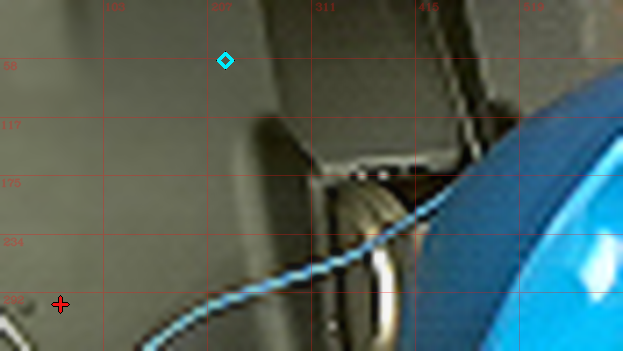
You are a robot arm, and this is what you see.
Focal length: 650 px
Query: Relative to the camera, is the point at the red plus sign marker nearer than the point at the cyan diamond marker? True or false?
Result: True.
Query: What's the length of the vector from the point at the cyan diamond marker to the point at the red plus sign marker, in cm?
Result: 19.1
